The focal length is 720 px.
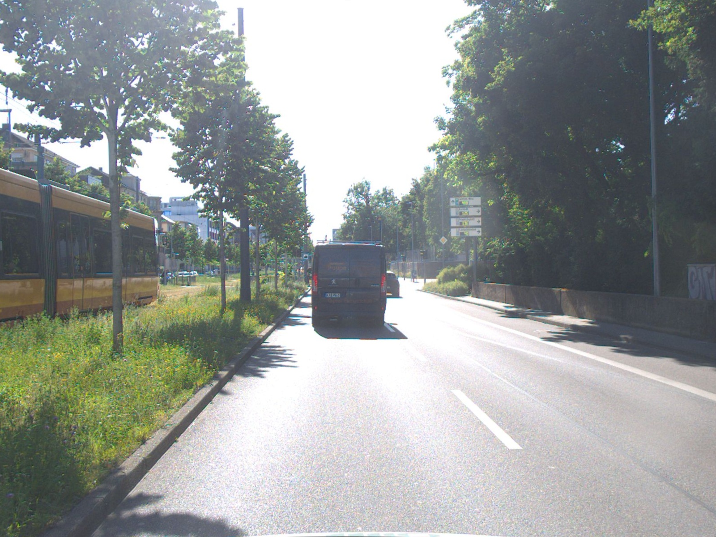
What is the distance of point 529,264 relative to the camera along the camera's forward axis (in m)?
34.7

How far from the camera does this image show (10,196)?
1425 cm

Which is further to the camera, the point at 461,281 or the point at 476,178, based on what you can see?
the point at 461,281

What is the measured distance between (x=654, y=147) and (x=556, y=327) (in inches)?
218

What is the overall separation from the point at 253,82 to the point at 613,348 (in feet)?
28.5

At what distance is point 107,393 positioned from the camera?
25.2ft

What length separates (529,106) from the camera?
21.5m

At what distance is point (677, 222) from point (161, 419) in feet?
49.6

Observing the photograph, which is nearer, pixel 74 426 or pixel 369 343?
pixel 74 426

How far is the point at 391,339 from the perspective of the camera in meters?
16.0

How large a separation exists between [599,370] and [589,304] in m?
10.7

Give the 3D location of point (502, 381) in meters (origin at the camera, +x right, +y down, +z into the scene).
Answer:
(2.00, 1.50, 10.06)

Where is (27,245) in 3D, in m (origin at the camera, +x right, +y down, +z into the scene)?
(-6.81, -0.45, 14.77)

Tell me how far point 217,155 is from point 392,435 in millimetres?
13527

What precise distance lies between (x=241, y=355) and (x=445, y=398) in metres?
4.20

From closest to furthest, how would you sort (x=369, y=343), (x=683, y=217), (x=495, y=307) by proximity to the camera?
(x=369, y=343) → (x=683, y=217) → (x=495, y=307)

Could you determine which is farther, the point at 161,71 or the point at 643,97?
the point at 643,97

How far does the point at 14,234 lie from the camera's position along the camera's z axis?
15.0 m

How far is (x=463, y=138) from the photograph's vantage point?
27418mm

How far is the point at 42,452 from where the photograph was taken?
4.80 metres

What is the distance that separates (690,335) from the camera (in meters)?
15.5

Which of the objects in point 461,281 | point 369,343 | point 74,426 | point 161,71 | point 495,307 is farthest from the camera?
point 461,281

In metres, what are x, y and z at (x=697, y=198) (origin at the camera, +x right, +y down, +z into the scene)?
(7.09, -1.41, 15.20)
